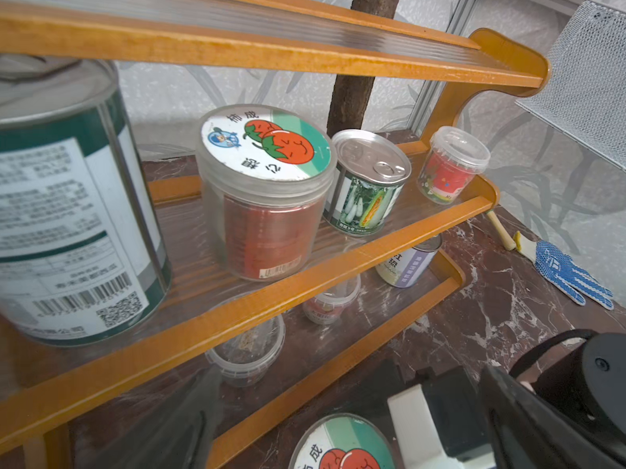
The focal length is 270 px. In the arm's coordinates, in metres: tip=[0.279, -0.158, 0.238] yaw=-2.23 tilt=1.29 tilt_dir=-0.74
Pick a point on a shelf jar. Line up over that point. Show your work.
Shelf jar: at (267, 192)
Going straight down, the gripper lands at: (294, 454)
Gap right in the image ≈ -0.046 m
Gap up in the image ≈ 0.081 m
Image right, in the arm's axes = (cos(yaw), sin(yaw)) = (cos(-2.23), sin(-2.23)) = (-0.612, -0.790)
Image up, in the arm's axes = (-sin(yaw), cos(yaw)) = (0.790, -0.612)
Move = gap right · image right + gap up · image up = -0.046 · (-0.612, -0.790) + 0.081 · (0.790, -0.612) = (0.092, -0.013) m
Target = tip + move = (0.279, -0.158) + (0.092, -0.013) = (0.371, -0.171) m
Distance to move = √(0.092² + (-0.013)²) = 0.093 m
Lined up to begin with (within 0.02 m)? 0.093 ≥ 0.02, so no
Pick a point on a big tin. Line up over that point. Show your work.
Big tin: at (60, 226)
Going straight down, the gripper lands at: (294, 454)
Gap right in the image ≈ -0.109 m
Gap up in the image ≈ 0.037 m
Image right, in the arm's axes = (cos(yaw), sin(yaw)) = (cos(-2.23), sin(-2.23)) = (-0.612, -0.790)
Image up, in the arm's axes = (-sin(yaw), cos(yaw)) = (0.790, -0.612)
Move = gap right · image right + gap up · image up = -0.109 · (-0.612, -0.790) + 0.037 · (0.790, -0.612) = (0.096, 0.063) m
Target = tip + move = (0.279, -0.158) + (0.096, 0.063) = (0.375, -0.095) m
Distance to move = √(0.096² + 0.063²) = 0.115 m
Lined up to begin with (within 0.02 m)? 0.115 ≥ 0.02, so no
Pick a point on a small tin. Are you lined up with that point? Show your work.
Small tin: at (407, 263)
Going straight down, the gripper lands at: (294, 454)
Gap right in the image ≈ 0.129 m
Gap up in the image ≈ 0.205 m
Image right, in the arm's axes = (cos(yaw), sin(yaw)) = (cos(-2.23), sin(-2.23)) = (-0.612, -0.790)
Image up, in the arm's axes = (-sin(yaw), cos(yaw)) = (0.790, -0.612)
Move = gap right · image right + gap up · image up = 0.129 · (-0.612, -0.790) + 0.205 · (0.790, -0.612) = (0.083, -0.227) m
Target = tip + move = (0.279, -0.158) + (0.083, -0.227) = (0.362, -0.385) m
Distance to move = √(0.083² + (-0.227)²) = 0.242 m
Lined up (within 0.02 m)? 0.242 ≥ 0.02, so no
